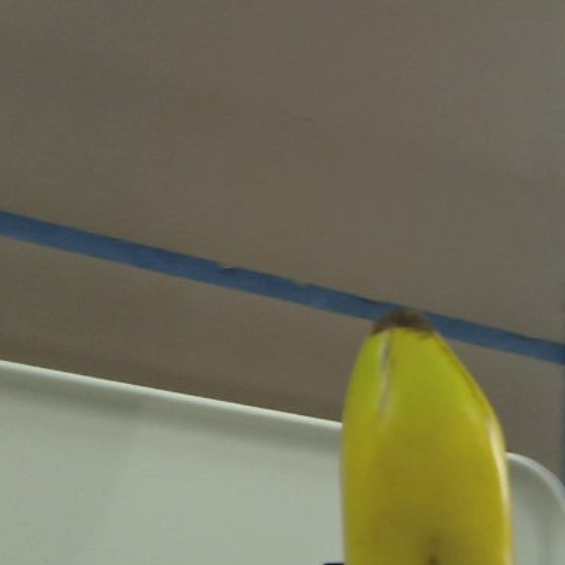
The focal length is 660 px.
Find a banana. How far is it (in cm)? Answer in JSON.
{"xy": [424, 487], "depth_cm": 10.6}
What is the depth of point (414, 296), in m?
0.31
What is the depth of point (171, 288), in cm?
27.9
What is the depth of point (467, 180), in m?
0.33
